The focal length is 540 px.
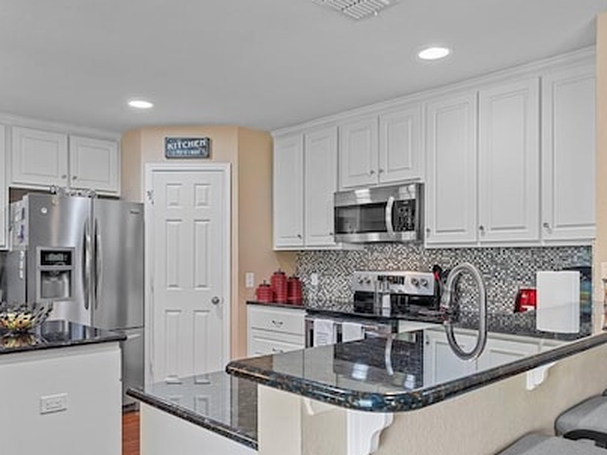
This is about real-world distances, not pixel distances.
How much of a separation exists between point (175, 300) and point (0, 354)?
2.40 metres

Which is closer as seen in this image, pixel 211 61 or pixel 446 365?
pixel 446 365

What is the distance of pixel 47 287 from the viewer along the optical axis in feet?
13.4

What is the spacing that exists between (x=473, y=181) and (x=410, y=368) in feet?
9.14

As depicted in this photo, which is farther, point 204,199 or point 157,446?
point 204,199

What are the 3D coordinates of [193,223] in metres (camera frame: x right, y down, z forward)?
(-0.97, -0.03, 4.69)

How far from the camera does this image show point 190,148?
472 centimetres

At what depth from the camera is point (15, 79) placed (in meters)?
3.42

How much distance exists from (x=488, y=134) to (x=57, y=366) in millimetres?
2849

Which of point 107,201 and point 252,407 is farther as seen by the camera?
point 107,201

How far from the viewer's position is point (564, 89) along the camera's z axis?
125 inches

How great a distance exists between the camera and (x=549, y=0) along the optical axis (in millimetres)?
2479

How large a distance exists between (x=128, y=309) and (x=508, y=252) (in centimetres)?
302

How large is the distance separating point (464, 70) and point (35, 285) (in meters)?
3.38

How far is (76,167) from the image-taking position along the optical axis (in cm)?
464

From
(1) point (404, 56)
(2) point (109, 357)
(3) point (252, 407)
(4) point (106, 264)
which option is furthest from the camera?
(4) point (106, 264)

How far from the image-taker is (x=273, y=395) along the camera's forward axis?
3.30ft

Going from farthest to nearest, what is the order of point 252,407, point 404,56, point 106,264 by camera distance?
point 106,264 > point 404,56 > point 252,407

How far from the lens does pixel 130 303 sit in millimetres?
4485

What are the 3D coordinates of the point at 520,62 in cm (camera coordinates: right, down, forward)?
(128, -97, 327)

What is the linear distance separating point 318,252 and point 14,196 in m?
2.68

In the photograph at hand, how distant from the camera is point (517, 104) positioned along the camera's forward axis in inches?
133

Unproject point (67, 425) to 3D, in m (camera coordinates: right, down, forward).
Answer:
(-1.09, 0.91, 2.40)
